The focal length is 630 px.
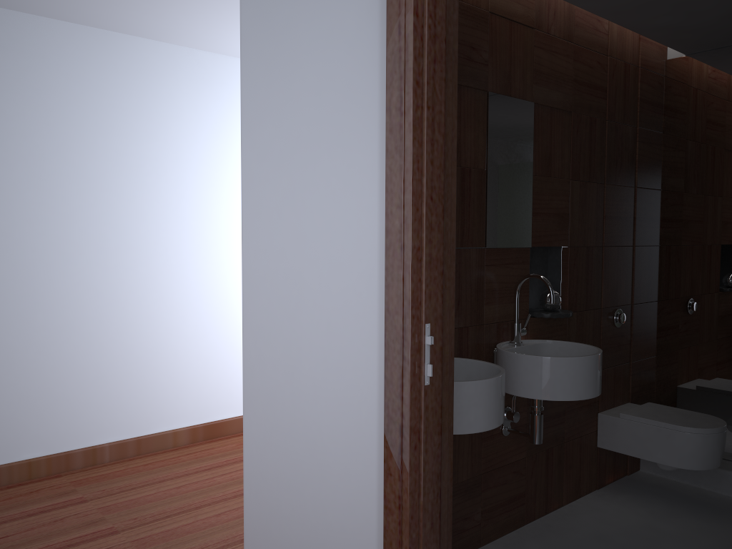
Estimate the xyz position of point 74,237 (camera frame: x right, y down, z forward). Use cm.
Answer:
(-161, -20, 351)

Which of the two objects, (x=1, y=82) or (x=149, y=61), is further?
(x=149, y=61)

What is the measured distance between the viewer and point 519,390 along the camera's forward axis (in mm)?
2449

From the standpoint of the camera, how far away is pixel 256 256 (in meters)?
1.95

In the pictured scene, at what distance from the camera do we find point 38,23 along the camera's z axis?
11.0 ft

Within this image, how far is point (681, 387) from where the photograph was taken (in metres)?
3.56

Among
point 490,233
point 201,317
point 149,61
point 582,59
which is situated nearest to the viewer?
point 490,233

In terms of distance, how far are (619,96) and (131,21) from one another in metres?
2.62

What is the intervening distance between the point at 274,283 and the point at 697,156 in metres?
2.69

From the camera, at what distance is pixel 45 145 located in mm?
3395

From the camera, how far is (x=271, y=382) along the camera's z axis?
1.91 metres

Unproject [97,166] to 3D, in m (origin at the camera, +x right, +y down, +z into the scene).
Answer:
(-1.51, -0.61, 3.58)

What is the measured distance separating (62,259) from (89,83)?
99 cm

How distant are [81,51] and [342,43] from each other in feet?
8.22

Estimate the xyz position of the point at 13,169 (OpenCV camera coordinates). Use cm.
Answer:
(-183, -55, 330)

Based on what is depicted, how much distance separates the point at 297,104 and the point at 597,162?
194 centimetres

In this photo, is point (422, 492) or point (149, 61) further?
point (149, 61)

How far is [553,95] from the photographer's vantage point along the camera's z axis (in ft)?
9.46

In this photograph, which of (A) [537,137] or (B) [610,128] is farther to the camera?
(B) [610,128]

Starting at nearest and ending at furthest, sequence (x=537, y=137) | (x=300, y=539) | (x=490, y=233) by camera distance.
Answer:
(x=300, y=539) < (x=490, y=233) < (x=537, y=137)

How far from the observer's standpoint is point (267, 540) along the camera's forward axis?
1957mm

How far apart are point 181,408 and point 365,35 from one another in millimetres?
3053

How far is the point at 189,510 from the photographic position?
119 inches
